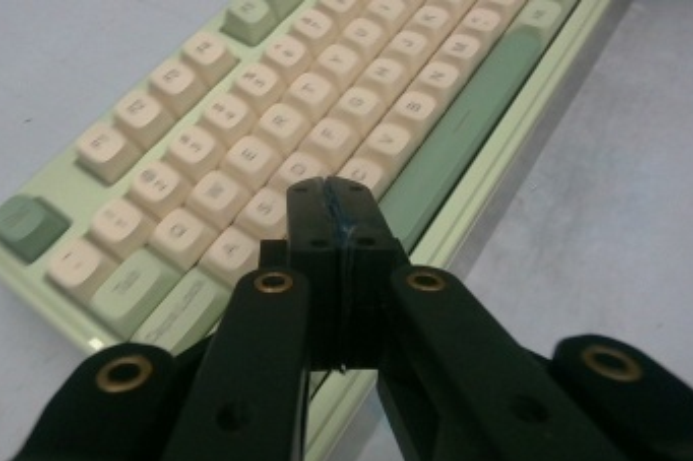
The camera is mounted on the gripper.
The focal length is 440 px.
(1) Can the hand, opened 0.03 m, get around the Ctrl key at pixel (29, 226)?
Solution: yes
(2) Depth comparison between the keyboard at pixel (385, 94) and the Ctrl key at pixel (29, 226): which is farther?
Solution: the keyboard
